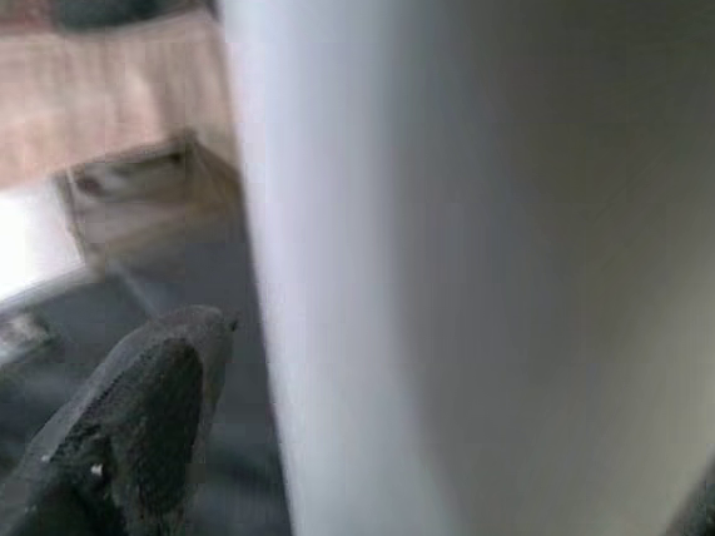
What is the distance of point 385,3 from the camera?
58 millimetres

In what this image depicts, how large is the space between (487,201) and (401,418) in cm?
3.6

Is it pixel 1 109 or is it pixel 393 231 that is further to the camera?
pixel 1 109

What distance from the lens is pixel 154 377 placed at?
0.232 ft

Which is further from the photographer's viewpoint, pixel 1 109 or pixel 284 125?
pixel 1 109

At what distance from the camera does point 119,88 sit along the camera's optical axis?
0.91m

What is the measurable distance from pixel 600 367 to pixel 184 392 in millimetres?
59

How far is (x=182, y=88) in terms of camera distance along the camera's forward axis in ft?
3.18

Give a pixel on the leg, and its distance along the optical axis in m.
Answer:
(447,264), 0.060 m

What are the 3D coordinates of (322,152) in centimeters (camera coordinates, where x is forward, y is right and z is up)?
(6.4, -0.4, 1.5)

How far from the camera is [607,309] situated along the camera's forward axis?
61 mm

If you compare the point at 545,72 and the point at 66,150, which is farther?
the point at 66,150

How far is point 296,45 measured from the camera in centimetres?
6.5

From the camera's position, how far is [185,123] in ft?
3.31

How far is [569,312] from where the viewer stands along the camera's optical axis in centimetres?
5.8

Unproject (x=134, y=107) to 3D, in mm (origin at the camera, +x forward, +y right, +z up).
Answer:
(942, -424, 306)
